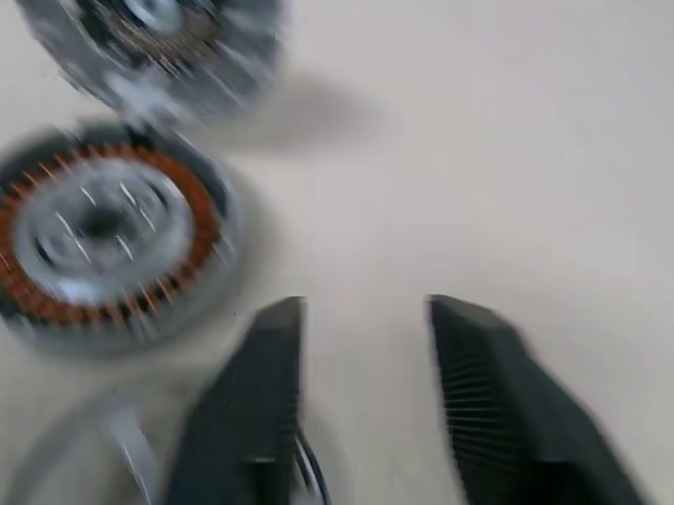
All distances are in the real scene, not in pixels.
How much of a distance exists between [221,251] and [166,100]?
6.3cm

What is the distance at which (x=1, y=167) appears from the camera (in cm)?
17.2

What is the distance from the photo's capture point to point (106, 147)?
0.189 metres

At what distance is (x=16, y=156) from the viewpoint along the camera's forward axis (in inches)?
6.89

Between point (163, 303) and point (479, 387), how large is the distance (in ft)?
0.374

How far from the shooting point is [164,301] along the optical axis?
0.159 meters

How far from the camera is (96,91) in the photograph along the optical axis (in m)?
0.182

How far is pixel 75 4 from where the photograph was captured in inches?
6.40

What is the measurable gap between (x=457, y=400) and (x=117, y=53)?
0.545 feet

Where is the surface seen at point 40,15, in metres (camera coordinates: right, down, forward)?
(-0.102, -0.082, 0.164)

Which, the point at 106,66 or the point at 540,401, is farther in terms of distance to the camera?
the point at 106,66

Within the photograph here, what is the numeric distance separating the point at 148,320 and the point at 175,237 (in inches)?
1.26

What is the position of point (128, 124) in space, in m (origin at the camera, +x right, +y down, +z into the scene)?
(-0.082, -0.051, 0.189)

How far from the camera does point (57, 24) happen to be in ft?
0.546

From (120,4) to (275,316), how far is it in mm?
138

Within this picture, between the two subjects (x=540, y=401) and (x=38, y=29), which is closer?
(x=540, y=401)

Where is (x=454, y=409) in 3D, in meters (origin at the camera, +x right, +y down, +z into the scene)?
(0.021, 0.028, 0.088)

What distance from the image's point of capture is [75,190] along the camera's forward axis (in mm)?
176

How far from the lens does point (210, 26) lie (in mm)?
166

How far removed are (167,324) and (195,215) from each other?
0.043m

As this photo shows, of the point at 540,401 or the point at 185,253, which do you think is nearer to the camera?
the point at 540,401
